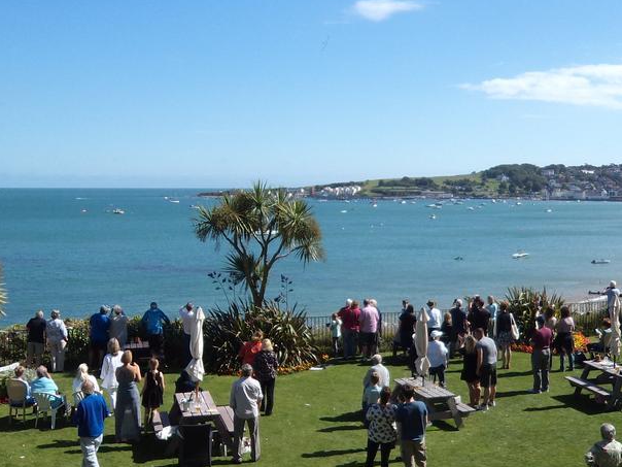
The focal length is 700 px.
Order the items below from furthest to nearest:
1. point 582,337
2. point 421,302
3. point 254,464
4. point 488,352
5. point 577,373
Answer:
point 421,302, point 582,337, point 577,373, point 488,352, point 254,464

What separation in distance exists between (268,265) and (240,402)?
8.99 m

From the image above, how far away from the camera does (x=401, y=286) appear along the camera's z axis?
5653cm

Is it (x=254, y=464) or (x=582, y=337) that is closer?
(x=254, y=464)

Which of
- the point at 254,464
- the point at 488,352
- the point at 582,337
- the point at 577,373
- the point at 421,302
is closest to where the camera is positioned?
the point at 254,464

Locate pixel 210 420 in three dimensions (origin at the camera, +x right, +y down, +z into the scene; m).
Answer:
(-1.44, 2.70, 10.39)

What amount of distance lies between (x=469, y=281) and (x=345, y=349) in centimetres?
4283

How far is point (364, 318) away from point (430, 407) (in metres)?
5.47

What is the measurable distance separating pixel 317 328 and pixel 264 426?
269 inches

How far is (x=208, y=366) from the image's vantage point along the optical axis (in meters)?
16.7

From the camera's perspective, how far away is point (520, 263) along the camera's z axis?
73287 millimetres

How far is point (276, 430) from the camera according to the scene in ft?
39.3

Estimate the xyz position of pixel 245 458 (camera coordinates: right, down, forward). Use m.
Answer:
(-0.95, 3.31, 10.60)

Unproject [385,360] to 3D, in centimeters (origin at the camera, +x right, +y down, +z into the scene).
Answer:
(193, 326, 1817)

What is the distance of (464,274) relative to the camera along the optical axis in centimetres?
6398

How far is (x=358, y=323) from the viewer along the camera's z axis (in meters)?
17.5

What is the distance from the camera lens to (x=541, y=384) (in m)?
14.0

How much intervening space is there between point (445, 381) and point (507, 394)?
1.23 metres

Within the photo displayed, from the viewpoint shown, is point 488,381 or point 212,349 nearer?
point 488,381

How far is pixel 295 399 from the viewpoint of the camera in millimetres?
13991

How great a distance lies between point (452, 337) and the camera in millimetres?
17610

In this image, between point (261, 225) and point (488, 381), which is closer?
point (488, 381)

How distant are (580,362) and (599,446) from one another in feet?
30.9
